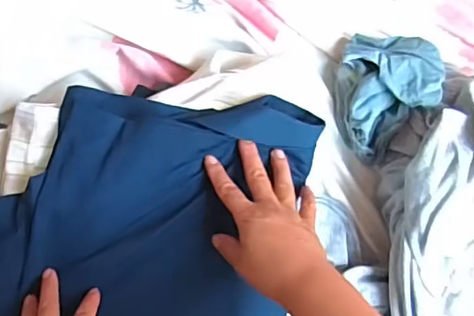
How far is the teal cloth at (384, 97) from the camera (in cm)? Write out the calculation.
Edge pixels: (370, 36), (370, 161)
Physical size ≈ 13.6 cm
Apparent size = 161 - 36 = 125 px
Focal length ≈ 540 px
Depth = focal length · physical size / apparent size = 540 · 13.6 / 125 = 58.8 cm
